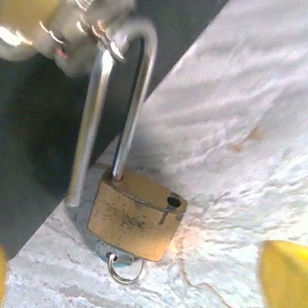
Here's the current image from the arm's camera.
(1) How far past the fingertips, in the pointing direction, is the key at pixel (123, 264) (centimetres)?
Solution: 2.8 centimetres
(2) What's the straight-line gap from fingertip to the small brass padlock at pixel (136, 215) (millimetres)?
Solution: 19 millimetres
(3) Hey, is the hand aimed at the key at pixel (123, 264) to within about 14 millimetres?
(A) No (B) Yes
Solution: (A) No
